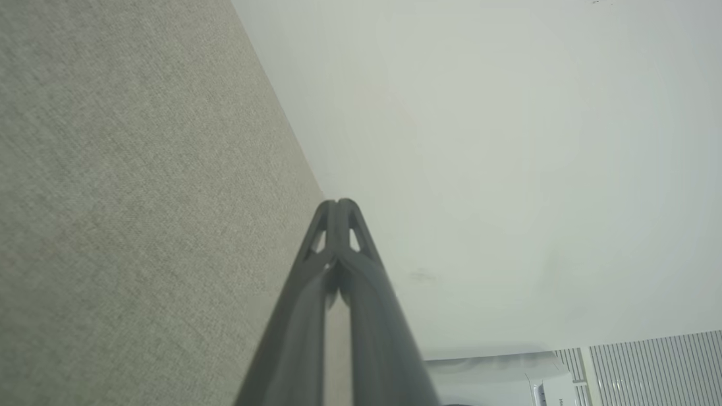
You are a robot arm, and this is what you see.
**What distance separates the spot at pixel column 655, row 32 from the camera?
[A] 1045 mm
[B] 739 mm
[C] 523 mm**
C

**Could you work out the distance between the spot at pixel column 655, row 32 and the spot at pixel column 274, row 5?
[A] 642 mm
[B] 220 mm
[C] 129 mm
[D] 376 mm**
A

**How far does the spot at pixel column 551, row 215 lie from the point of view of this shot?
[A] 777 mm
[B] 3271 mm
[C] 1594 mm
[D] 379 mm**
A

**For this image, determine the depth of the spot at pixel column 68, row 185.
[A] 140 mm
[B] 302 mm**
A

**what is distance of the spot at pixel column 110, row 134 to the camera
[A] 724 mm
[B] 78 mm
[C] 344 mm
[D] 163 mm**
D

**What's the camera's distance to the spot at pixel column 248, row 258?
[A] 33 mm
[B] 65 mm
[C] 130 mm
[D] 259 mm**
D

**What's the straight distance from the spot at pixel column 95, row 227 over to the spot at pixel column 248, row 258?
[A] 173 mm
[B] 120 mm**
B

